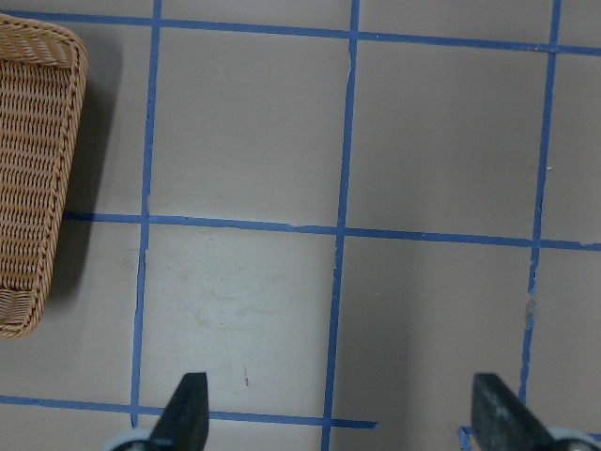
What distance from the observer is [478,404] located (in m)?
0.141

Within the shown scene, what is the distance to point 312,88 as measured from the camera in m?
0.532

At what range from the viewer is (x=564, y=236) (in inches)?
21.10

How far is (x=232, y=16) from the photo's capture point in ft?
1.740

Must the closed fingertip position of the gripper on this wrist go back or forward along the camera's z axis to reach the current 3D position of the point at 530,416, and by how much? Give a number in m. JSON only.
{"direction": "back", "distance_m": 0.044}

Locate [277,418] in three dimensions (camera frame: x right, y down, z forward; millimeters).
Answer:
(-34, 243, 544)

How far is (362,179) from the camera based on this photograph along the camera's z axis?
0.535m

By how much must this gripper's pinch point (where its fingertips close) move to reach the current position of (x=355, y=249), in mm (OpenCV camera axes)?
(51, -28, 377)

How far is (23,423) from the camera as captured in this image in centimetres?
54.5

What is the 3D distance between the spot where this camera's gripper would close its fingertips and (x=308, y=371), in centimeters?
40.1

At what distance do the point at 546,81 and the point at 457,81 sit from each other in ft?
0.355

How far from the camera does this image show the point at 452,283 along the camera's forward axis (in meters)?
0.538

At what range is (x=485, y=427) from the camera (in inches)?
5.34

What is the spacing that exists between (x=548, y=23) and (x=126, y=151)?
541mm

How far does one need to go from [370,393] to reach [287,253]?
8.00 inches

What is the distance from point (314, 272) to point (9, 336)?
1.156 feet

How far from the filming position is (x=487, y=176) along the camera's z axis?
53.4 cm

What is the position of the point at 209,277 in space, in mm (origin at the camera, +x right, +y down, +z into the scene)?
(-118, 66, 539)

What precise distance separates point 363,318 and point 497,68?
348mm

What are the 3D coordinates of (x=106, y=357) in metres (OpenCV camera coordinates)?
(-0.248, 0.166, 0.542)

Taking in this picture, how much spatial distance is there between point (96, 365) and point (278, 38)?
46.5cm

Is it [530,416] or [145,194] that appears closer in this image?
[530,416]

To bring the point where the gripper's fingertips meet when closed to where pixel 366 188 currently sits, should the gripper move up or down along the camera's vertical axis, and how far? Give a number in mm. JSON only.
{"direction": "up", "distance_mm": 103}

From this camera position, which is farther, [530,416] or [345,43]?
[345,43]
